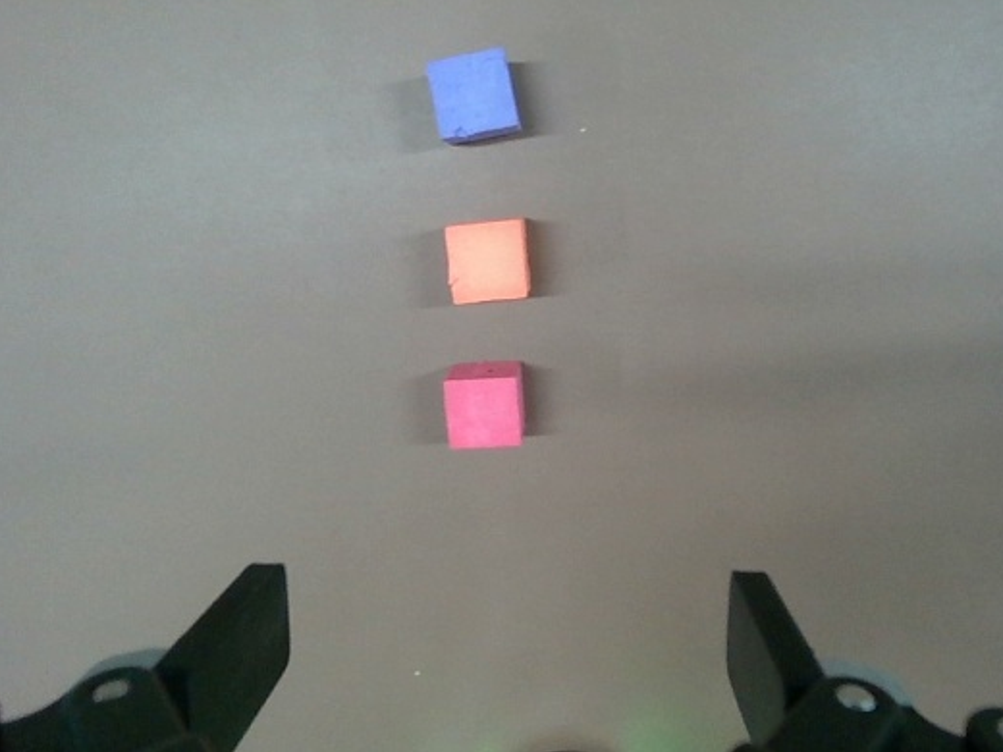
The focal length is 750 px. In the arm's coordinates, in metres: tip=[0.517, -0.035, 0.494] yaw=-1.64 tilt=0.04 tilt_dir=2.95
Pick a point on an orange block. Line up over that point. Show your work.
Orange block: at (487, 261)
Spot straight below the gripper: (549, 325)
Error right in the image ≈ -0.046 m
Error up in the image ≈ 0.061 m
Image right, in the arm's axes = (cos(yaw), sin(yaw)) = (cos(-1.64), sin(-1.64)) = (-0.069, -0.998)
Image up, in the arm's axes = (-sin(yaw), cos(yaw)) = (0.998, -0.069)
Move = error right × image right + error up × image up = -0.046 × (-0.069, -0.998) + 0.061 × (0.998, -0.069) = (0.064, 0.042) m
Goal = tip + move = (0.517, -0.035) + (0.064, 0.042) = (0.581, 0.007) m
Length of the move = √(0.064² + 0.042²) = 0.077 m
Already lined up (within 0.02 m)? 0.077 ≥ 0.02, so no
